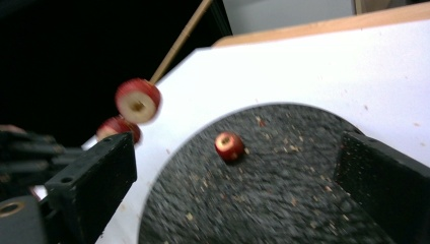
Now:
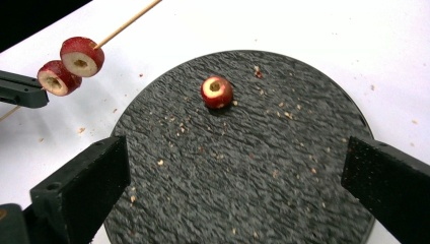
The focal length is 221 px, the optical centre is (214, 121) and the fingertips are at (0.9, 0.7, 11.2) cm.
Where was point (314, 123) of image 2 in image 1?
[318, 148]
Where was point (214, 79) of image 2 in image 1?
[224, 135]
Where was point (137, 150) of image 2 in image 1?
[168, 210]
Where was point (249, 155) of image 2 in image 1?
[267, 190]
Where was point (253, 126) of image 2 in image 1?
[265, 165]
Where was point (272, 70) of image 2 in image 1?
[271, 117]
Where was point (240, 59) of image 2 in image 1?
[244, 115]
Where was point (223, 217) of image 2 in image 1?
out of view
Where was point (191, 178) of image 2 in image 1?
[218, 225]
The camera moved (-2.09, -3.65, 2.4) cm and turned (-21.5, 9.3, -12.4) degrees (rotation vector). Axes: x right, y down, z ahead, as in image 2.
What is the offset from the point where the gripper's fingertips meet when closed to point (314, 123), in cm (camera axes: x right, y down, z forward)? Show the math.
Match in image 1: (318, 148)
Lens distortion: small
Corrected for the turn = (318, 148) rotated by (21.5, -9.3, 12.4) degrees = (279, 82)
Parallax in y = 82 - 123 = -41 px
Pixels from centre = 82 - 121 = -39 px
Depth = (focal length * move down - pixels from centre * move ahead) / parallax = (221 * (-3.65) - (-39) * 2.4) / (-41) = (-806.65 - (-93.6)) / (-41) = -713.05 / (-41) = 17.4 cm
Right of the camera = (x - centre x) * depth / focal length = (314 - 214) * 17.4 / 221 = 7.9 cm
Down from the camera = (y - centre y) * depth / focal length = (123 - 121) * 17.4 / 221 = 0.2 cm
Offset = (right, down, depth) - fingertips = (7.9, 0.2, 17.4) - (0.9, 0.7, 11.2) = (7.0, -0.5, 6.2) cm
Is that point where the fingertips would close? no
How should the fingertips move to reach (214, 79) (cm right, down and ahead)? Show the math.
Match in image 1: (224, 135)
Lens distortion: small
Corrected for the turn = (224, 135) rotated by (21.5, -9.3, 12.4) degrees = (193, 48)
Parallax in y = 48 - 79 = -31 px
Pixels from centre = 48 - 121 = -73 px
Depth = (focal length * move down - pixels from centre * move ahead) / parallax = (221 * (-3.65) - (-73) * 2.4) / (-31) = (-806.65 - (-175.2)) / (-31) = -631.45 / (-31) = 20.4 cm
Right of the camera = (x - centre x) * depth / focal length = (214 - 214) * 20.4 / 221 = 0.0 cm
Down from the camera = (y - centre y) * depth / focal length = (79 - 121) * 20.4 / 221 = -3.9 cm
Offset = (right, down, depth) - fingertips = (0.0, -3.9, 20.4) - (0.9, 0.7, 11.2) = (-0.9, -4.6, 9.2) cm
Is that point where the fingertips would close? no
